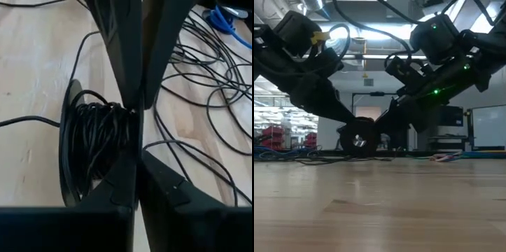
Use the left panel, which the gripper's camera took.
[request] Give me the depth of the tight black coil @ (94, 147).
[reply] About 10.9 centimeters
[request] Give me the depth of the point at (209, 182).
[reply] About 19.8 centimeters
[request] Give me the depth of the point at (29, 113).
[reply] About 17.2 centimeters
